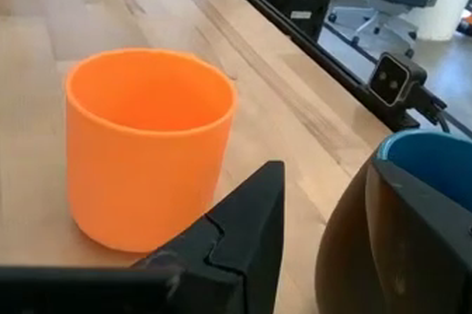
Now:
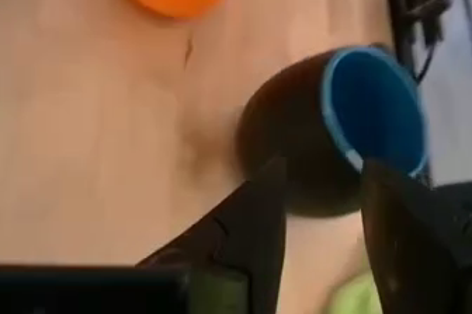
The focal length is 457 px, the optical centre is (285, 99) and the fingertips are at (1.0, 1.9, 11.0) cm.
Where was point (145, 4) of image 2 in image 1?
[115, 249]
